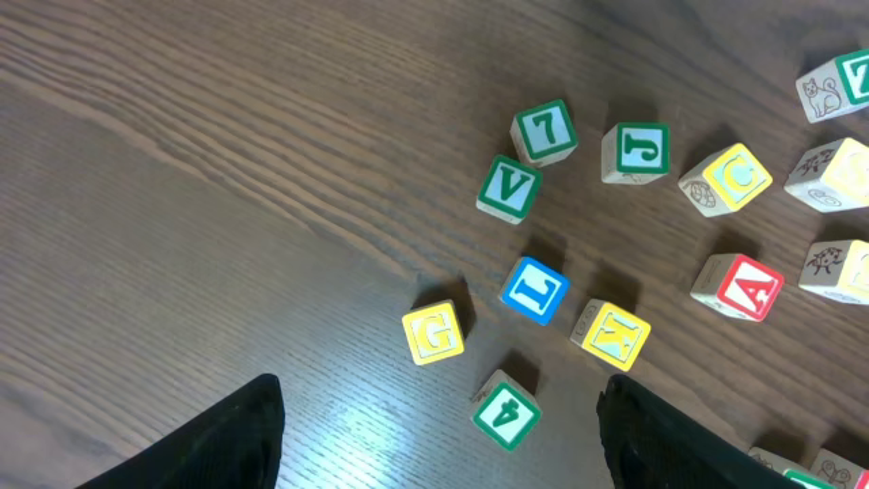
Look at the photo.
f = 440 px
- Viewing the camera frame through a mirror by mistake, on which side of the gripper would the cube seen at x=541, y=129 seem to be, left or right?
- left
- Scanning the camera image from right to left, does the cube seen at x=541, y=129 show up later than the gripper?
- no
